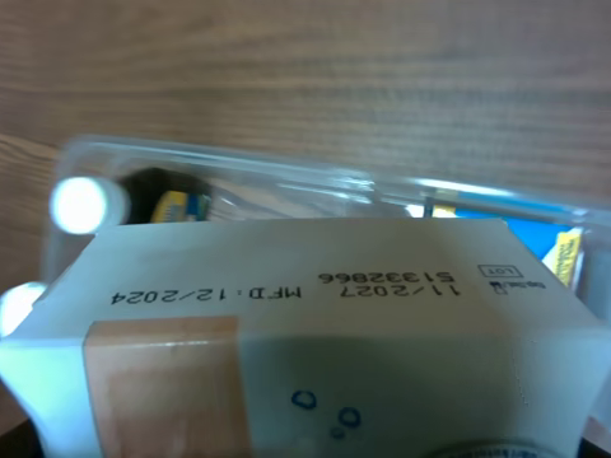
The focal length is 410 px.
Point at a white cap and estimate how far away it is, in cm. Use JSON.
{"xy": [87, 197], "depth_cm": 20.8}
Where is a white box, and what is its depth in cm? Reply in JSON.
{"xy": [290, 337], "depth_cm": 5.4}
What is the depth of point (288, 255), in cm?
7.4
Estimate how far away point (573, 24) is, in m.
0.26
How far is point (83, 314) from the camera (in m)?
0.06
